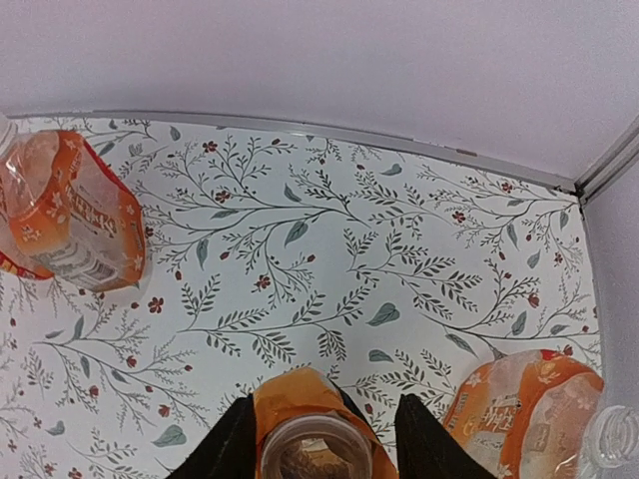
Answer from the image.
the bottle at pixel 74,219 offset left or right: Left 0.19 m
camera depth of the bottle at pixel 74,219: 0.21 m
up-down alignment to the bottle at pixel 74,219, tool frame: Up 0.01 m
